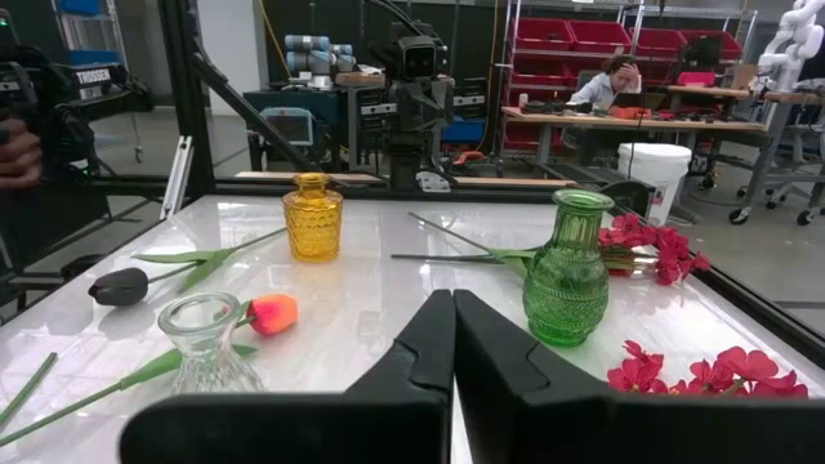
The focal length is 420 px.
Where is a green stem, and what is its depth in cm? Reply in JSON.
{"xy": [21, 398], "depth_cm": 28.9}
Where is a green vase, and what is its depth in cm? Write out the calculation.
Pixel: (565, 284)
Edges: (562, 346), (571, 190)
Apparent size = √((571 - 562)² + (346 - 190)²) = 156 px
Physical size ≈ 13.6 cm
Depth = focal length · physical size / apparent size = 420 · 13.6 / 156 = 36.6 cm
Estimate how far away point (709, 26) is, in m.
4.379
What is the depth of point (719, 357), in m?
0.277
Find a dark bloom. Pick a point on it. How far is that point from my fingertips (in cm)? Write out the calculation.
Where the fingertips would meet: at (454, 304), depth ≈ 10.9 cm
Dark bloom: at (119, 289), depth ≈ 38.1 cm
Forward = object depth - fingertip depth = 38.1 - 10.9 = 27.2 cm
Right of the fingertips ≈ -28.4 cm
Down from the fingertips ≈ 3.3 cm
Straight-line distance = √(forward² + right² + down²) = √(27.2² + (-28.4)² + 3.3²) = 39.5 cm
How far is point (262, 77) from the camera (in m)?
4.703
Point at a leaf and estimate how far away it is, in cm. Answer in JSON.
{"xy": [190, 257], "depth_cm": 46.1}
